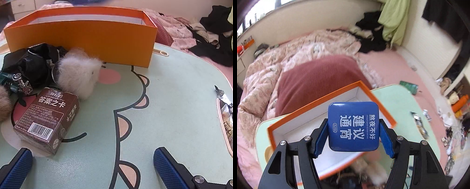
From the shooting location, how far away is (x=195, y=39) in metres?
0.880

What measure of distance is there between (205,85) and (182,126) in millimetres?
115

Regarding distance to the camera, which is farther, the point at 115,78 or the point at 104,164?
the point at 115,78

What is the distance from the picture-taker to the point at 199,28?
993 mm

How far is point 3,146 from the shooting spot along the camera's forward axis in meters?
0.099

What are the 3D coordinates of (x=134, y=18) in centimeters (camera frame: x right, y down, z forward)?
(4.3, -16.1, 27.2)

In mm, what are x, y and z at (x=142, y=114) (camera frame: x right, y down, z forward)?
(28, 21, 149)

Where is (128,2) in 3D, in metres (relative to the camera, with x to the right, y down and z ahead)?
(0.155, -0.907, 1.203)

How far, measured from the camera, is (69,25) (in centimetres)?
17.4

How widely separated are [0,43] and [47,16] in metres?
0.174

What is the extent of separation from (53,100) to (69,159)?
0.055m

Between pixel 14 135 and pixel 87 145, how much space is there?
75 millimetres

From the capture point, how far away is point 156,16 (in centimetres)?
96.8

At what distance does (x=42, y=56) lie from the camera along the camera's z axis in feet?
0.478

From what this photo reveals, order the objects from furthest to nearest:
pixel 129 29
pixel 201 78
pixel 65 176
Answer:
pixel 201 78, pixel 129 29, pixel 65 176

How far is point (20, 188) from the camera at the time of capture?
7.6cm

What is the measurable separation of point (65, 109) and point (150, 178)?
0.304 feet

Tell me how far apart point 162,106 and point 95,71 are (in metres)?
0.086

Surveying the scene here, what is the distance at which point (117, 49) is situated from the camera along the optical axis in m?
0.201

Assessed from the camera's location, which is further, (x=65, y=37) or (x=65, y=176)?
(x=65, y=37)

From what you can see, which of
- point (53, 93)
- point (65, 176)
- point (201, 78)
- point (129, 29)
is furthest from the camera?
point (201, 78)

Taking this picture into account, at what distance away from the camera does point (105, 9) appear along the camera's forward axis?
10.48 inches

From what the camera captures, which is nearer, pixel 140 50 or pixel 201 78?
pixel 140 50
